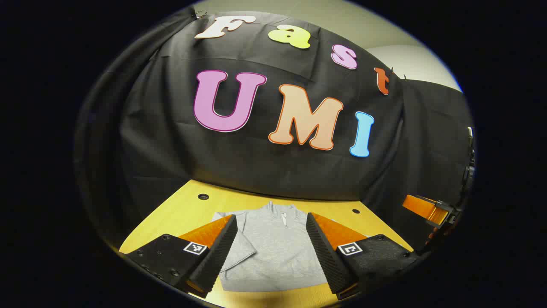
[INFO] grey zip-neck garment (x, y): (273,252)
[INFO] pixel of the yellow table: (188,209)
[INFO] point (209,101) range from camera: 51 centimetres
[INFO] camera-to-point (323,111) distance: 57 centimetres
